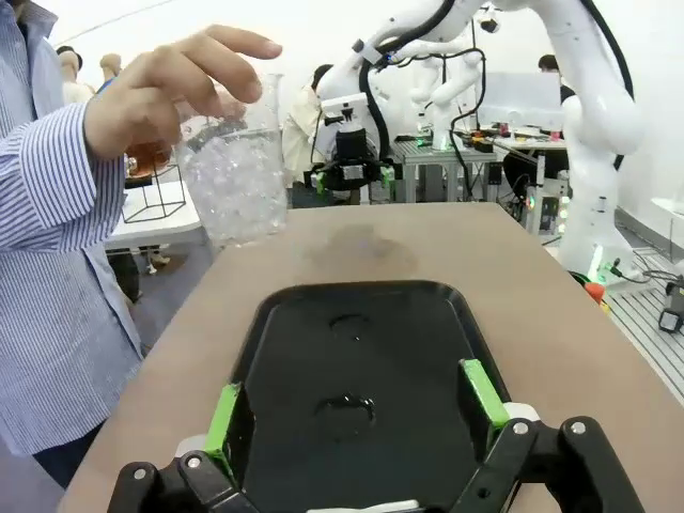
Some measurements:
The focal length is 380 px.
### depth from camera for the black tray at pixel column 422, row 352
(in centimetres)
About 41.8 cm.

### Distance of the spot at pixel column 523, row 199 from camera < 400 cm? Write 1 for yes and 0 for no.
1

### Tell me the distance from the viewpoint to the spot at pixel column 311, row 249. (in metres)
About 0.690 m.

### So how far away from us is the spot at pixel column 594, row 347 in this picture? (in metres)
About 0.393 m.

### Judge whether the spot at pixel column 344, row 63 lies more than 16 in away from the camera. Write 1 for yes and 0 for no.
1

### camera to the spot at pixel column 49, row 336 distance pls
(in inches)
About 14.5 in.

